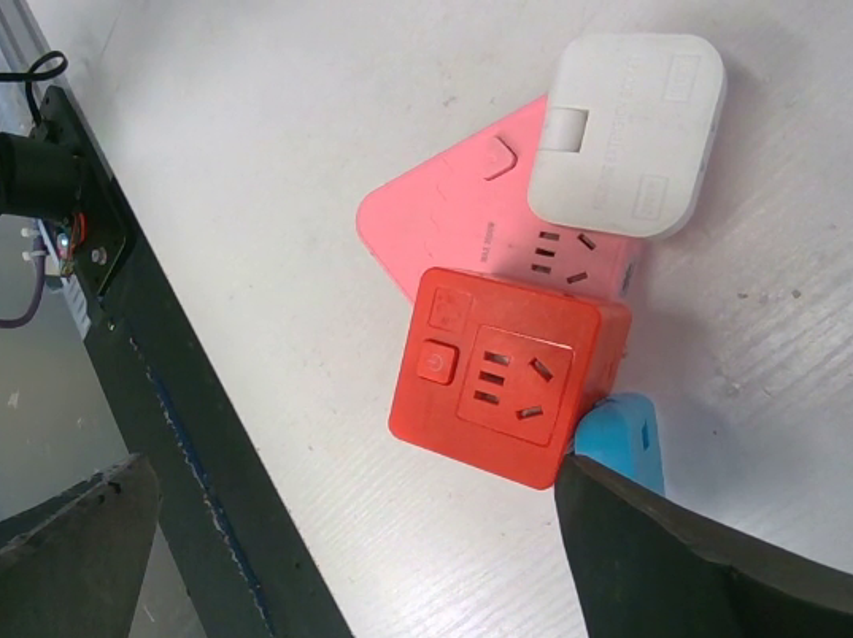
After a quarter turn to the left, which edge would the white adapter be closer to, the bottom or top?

Top.

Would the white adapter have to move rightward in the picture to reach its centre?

No.

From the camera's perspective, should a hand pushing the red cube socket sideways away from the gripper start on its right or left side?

Left.

